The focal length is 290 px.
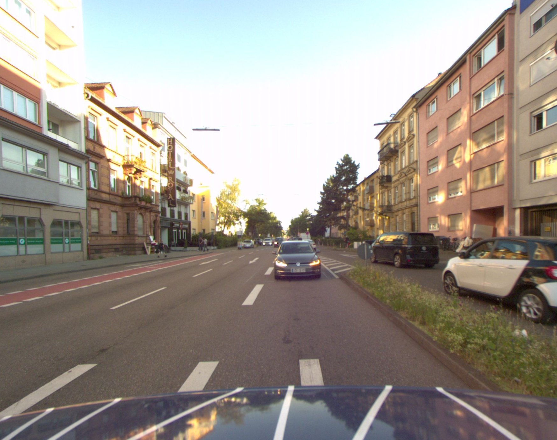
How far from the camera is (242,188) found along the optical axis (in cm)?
5804

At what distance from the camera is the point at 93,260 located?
2310 cm

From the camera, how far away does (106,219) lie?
25.6 meters

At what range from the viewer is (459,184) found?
940 inches

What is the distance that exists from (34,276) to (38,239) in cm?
514

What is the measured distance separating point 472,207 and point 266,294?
19.9 metres

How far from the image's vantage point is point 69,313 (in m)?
7.18

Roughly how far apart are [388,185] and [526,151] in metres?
22.6

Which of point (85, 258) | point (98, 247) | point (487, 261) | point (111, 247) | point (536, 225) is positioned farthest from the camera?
point (111, 247)

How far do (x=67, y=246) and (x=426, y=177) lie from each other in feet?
105

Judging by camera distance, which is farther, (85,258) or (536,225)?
(85,258)

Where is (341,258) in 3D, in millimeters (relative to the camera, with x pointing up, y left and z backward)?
(-3013, -4828, -21675)

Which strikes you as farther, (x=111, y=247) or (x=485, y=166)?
(x=111, y=247)

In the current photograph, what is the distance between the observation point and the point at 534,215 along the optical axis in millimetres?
16697

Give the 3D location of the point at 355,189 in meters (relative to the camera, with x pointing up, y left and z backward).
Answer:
(5.15, -13.55, -50.27)

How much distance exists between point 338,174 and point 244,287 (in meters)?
40.0

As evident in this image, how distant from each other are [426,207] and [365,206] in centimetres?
2523

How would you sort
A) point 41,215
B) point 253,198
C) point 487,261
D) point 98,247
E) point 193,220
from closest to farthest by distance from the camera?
point 487,261 < point 41,215 < point 98,247 < point 193,220 < point 253,198

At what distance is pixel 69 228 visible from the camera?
21.4 meters

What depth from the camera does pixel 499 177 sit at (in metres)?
18.7

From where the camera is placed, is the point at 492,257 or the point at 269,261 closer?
the point at 492,257

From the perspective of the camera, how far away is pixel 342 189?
47.5 m

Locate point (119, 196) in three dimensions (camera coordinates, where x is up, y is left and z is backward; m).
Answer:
(2.07, 14.50, -27.39)
